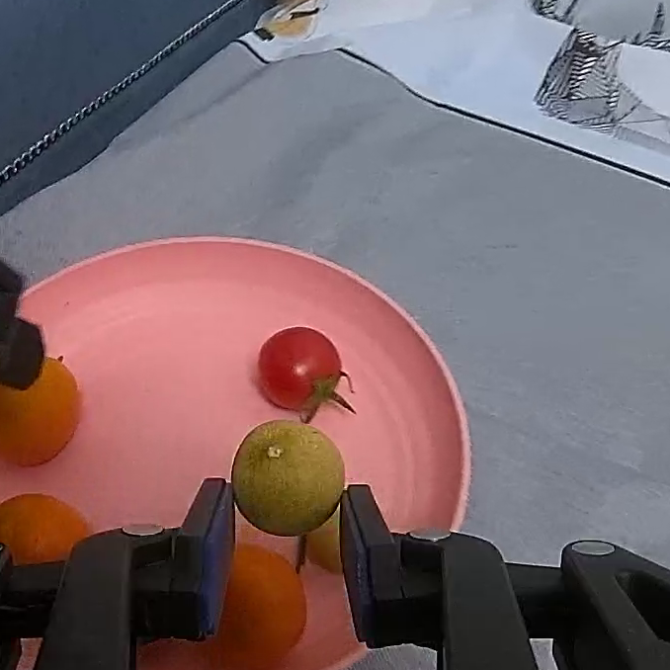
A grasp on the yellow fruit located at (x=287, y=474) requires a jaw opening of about 0.020 meters.
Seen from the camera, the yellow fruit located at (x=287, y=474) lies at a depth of 0.129 meters.
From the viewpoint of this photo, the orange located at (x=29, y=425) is 0.246 meters away.
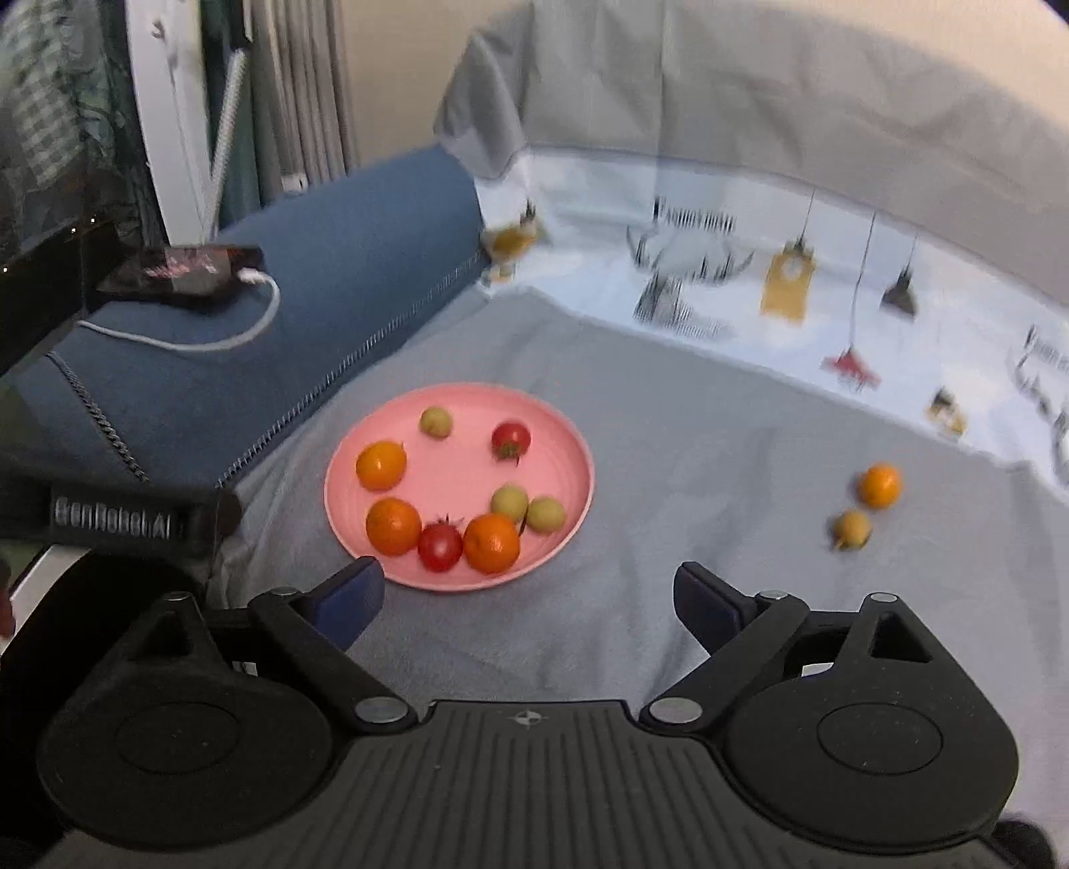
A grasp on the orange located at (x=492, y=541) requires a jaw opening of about 0.035 meters.
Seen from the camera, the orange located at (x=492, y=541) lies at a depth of 0.302 meters.
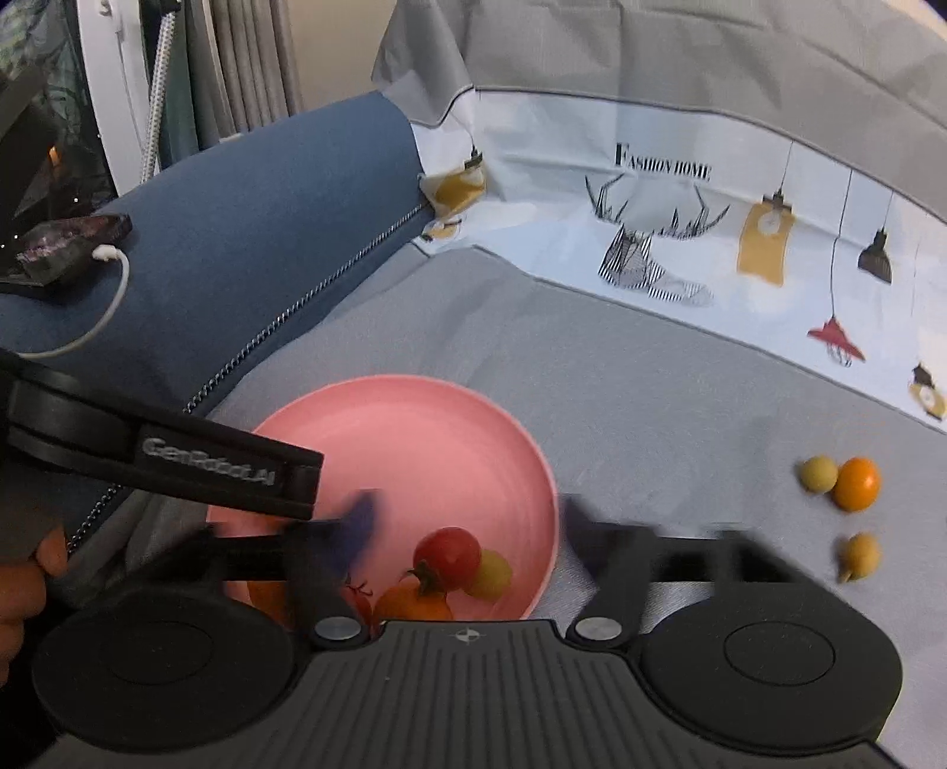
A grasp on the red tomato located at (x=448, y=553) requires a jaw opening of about 0.029 meters.
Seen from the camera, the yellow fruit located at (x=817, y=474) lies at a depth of 0.231 meters.
